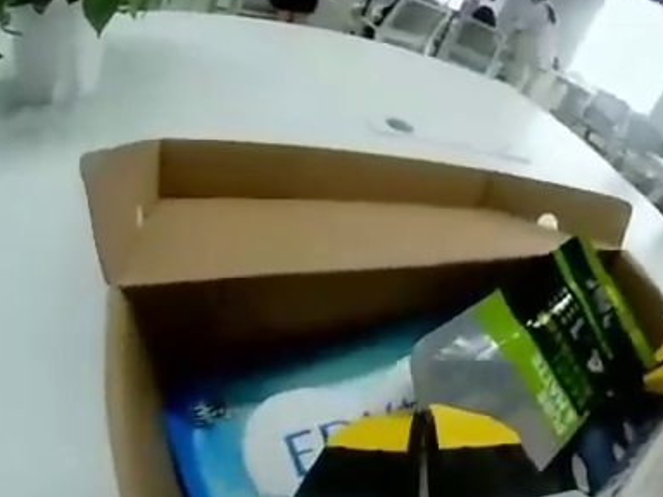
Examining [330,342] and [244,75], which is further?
[244,75]

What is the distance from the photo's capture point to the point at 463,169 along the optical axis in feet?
1.030

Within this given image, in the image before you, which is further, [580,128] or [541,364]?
[580,128]

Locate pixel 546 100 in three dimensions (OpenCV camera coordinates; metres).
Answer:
(2.663, -1.954, 3.825)

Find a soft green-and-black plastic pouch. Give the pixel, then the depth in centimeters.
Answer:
(549, 346), 13.4 centimeters

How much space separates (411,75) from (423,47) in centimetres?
213.9

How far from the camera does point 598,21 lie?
3.593m

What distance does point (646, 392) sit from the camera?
13.7 centimetres

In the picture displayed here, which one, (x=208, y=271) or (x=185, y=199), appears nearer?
(x=208, y=271)

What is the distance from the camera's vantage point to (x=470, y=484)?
0.062 m

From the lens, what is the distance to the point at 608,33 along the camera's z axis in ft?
11.415

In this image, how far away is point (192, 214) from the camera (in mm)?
191

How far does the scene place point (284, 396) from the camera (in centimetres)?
13.7

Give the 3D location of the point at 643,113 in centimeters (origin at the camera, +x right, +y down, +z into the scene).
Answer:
(394.3, -186.0, 323.0)

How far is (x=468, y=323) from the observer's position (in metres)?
0.132

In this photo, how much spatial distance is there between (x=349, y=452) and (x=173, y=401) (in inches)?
3.22

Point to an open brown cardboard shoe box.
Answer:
[308,233]

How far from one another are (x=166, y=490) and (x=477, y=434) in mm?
92

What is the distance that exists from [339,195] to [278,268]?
0.167 meters
